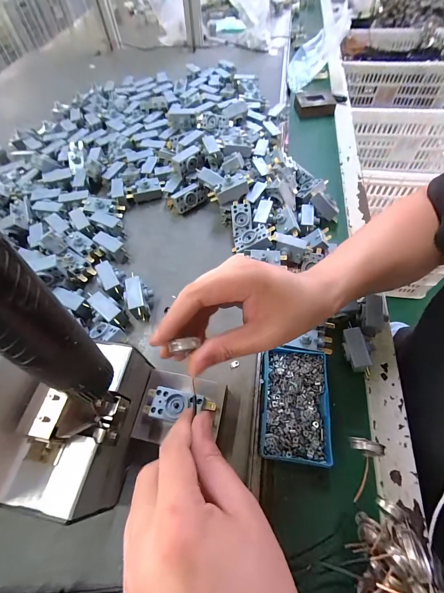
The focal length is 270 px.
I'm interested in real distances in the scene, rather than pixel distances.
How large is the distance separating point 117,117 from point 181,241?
0.349 m

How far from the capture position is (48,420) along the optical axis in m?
0.193

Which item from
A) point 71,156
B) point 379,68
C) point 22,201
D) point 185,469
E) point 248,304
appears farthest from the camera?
point 379,68

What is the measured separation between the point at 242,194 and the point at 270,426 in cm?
30.6

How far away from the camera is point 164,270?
0.386 metres

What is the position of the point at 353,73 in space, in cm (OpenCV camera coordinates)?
(53.6, -91.0, 111.3)

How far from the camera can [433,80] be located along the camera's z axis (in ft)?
3.585

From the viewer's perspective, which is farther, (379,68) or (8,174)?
(379,68)

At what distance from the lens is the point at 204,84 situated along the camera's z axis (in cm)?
59.4

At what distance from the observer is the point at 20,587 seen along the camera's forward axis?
22.7 centimetres

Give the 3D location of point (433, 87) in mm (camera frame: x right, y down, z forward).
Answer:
(856, -846, 1104)

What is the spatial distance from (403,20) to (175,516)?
2.970 m

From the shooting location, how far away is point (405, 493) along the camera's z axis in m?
0.265

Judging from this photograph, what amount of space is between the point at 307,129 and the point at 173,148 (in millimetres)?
334

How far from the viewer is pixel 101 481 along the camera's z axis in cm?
21.9

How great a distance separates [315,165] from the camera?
67.6 cm

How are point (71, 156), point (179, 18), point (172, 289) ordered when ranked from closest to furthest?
point (172, 289)
point (71, 156)
point (179, 18)

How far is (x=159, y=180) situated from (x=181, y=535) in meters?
0.470

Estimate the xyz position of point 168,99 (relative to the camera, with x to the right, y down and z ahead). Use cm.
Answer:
(-11.3, -41.4, 57.4)

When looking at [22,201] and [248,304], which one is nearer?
[248,304]

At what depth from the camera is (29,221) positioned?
412 millimetres

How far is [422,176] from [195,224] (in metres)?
0.643
